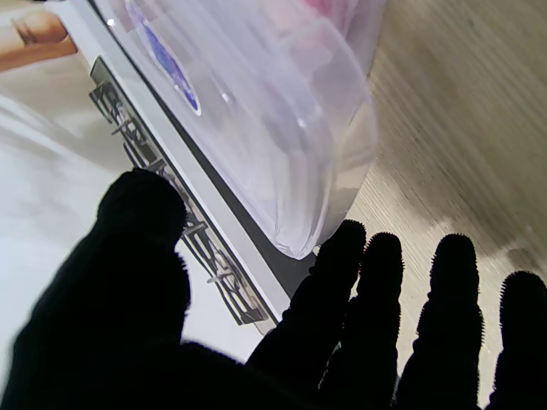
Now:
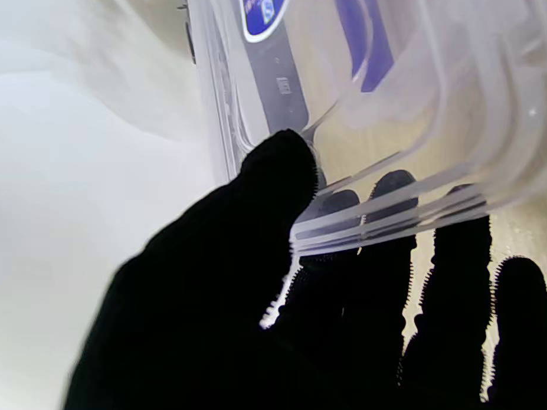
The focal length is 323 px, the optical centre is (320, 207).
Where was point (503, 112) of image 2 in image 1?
[372, 127]
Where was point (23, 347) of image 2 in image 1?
out of view
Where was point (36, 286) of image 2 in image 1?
out of view
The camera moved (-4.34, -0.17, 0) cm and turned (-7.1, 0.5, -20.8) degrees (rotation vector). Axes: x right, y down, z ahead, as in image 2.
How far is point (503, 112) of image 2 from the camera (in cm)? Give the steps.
Match in image 1: (372, 127)
Lens distortion: small
With the camera's turn undone = (372, 127) rotated by (7.1, -0.5, 20.8) degrees = (404, 108)
Parallax in x = 404 - 503 = -99 px
Pixels from centre = 404 - 320 = 84 px
Depth = (focal length * move right - pixels from centre * move ahead) / parallax = (323 * (-4.34) - 84 * 0) / (-99) = (-1401.82 - 0) / (-99) = -1401.82 / (-99) = 14.2 cm
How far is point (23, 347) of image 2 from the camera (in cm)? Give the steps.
Match in image 1: out of view, so can't triangulate
Depth by eye: about 34.5 cm
